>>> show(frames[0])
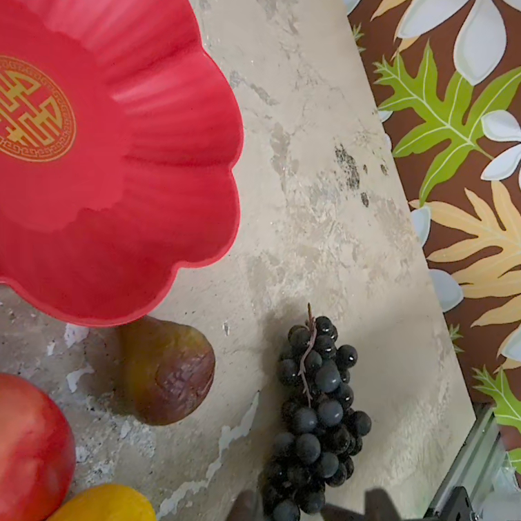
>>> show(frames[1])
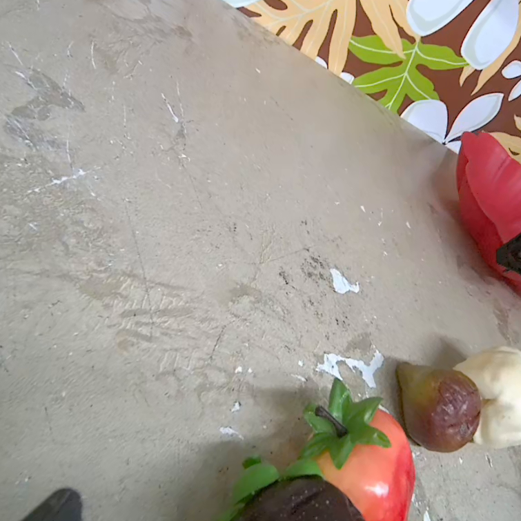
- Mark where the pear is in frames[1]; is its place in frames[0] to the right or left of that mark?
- left
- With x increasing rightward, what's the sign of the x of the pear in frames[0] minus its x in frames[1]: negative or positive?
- negative
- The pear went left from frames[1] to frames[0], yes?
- yes
